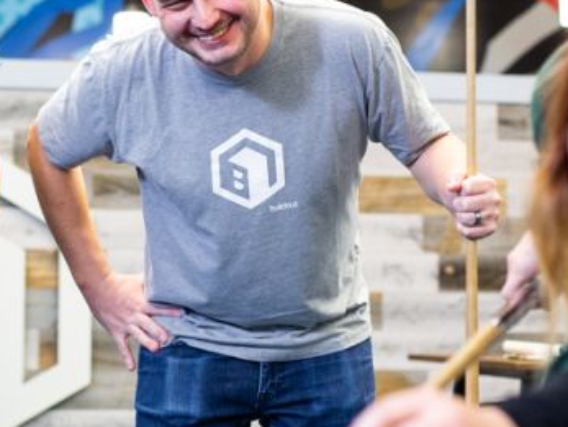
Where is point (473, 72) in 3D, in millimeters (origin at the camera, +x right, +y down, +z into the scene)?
(346, -257, 2663)

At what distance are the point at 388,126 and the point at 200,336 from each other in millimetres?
487

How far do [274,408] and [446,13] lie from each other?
7.63 metres

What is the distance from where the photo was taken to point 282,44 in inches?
96.9

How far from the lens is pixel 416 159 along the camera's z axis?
2606 millimetres

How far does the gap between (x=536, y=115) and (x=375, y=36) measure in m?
0.64

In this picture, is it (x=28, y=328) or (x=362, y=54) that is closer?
(x=362, y=54)

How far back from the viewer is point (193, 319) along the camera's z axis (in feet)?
8.09

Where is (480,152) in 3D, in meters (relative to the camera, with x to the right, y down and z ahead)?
(0.68, -0.21, 5.07)

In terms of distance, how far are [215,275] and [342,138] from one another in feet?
1.04

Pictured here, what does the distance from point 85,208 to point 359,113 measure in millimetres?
575

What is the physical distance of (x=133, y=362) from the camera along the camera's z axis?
2585 millimetres

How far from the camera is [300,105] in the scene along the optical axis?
8.01 feet

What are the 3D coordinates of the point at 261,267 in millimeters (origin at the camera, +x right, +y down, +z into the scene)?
(-38, 89, 2408)

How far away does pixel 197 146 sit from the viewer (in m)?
2.44

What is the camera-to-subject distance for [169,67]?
248 centimetres

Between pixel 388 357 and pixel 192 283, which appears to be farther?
pixel 388 357

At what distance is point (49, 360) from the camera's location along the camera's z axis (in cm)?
461

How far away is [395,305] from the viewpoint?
4894mm

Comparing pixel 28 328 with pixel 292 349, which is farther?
pixel 28 328

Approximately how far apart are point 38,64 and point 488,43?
554cm
